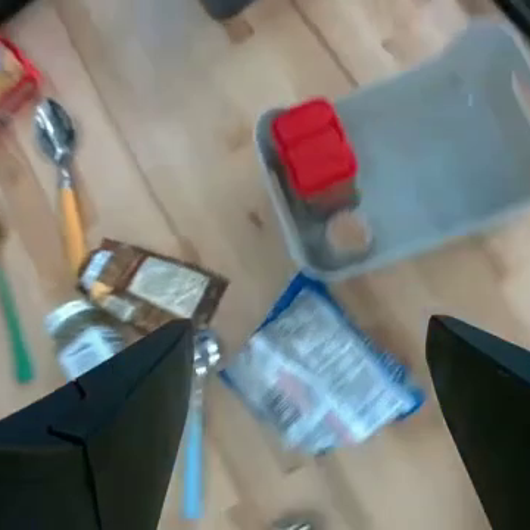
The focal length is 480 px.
1. Which way should the brown packet located at (146, 286) be pushed to move it toward the nearest side edge of the photo, left or right?
Left.
2. If only the brown packet located at (146, 286) can be moved, which way, left or right, should it go in the camera image to line up with the gripper?
Right.
